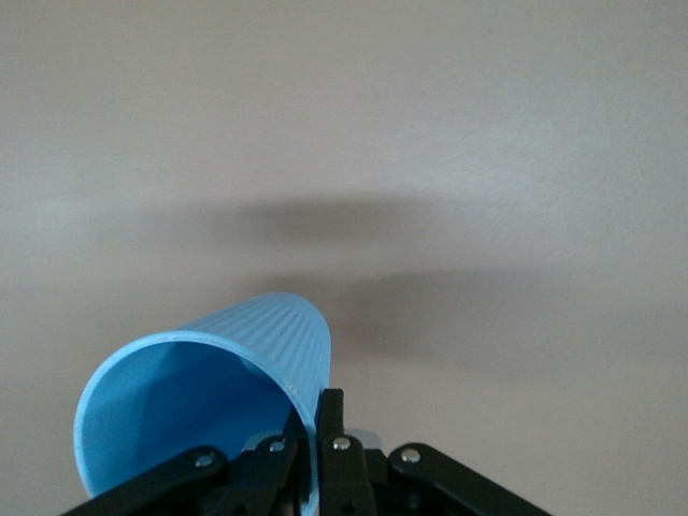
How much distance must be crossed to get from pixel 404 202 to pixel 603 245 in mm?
131

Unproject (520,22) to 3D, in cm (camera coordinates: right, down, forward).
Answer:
(10.7, -14.7, 25.4)

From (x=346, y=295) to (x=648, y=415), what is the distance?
8.72 inches

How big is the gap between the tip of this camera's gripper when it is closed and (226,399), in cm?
7.5

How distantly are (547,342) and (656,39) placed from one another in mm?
197

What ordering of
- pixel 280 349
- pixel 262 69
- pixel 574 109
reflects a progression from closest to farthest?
pixel 280 349
pixel 574 109
pixel 262 69

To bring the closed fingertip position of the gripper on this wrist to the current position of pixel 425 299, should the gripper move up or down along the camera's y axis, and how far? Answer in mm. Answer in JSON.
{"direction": "up", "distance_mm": 32}

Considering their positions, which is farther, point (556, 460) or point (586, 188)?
point (556, 460)

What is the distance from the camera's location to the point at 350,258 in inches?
11.46

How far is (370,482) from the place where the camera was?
97 millimetres

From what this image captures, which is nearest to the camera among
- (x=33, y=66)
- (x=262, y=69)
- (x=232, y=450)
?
(x=232, y=450)

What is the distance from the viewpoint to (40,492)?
35.9 centimetres

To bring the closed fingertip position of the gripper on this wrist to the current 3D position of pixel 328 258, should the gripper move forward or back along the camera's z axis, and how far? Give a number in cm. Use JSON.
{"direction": "forward", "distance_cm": 12.9}

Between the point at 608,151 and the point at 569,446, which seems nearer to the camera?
the point at 608,151

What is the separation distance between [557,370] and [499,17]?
233 millimetres

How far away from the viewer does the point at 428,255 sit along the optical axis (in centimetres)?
28.3

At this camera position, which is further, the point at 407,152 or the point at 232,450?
the point at 407,152

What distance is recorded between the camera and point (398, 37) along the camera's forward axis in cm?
26.5

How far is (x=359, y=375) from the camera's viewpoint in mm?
303

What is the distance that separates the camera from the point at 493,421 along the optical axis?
29.5 cm

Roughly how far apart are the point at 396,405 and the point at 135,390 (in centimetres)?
19.1

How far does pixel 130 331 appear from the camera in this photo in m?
0.323

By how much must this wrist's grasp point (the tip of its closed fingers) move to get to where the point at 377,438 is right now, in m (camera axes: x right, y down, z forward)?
(0.034, 0.072, 0.142)

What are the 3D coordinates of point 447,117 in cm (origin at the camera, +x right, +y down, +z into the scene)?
(6.5, -9.2, 26.8)

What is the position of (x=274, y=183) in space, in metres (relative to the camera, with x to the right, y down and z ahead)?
(-0.050, -0.053, 0.290)

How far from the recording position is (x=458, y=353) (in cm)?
29.1

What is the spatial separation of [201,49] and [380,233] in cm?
17.6
